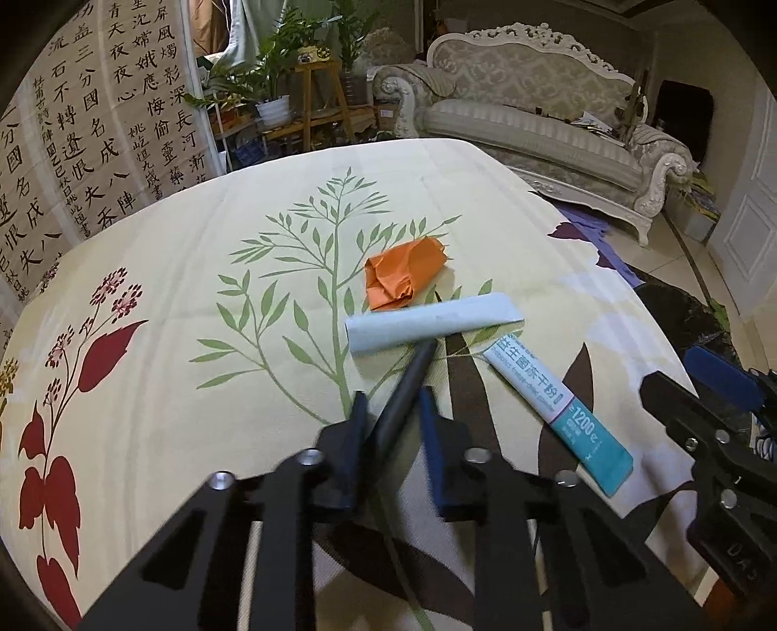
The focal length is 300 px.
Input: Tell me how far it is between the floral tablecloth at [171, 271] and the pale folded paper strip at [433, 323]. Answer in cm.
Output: About 21.9 cm
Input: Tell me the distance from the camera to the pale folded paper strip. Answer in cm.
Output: About 14.6 cm
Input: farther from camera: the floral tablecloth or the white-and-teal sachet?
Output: The floral tablecloth
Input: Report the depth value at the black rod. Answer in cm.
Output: About 12.7 cm
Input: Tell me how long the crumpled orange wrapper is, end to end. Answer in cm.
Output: About 5.3 cm
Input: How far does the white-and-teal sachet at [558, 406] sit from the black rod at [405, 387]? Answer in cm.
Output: About 7.0 cm
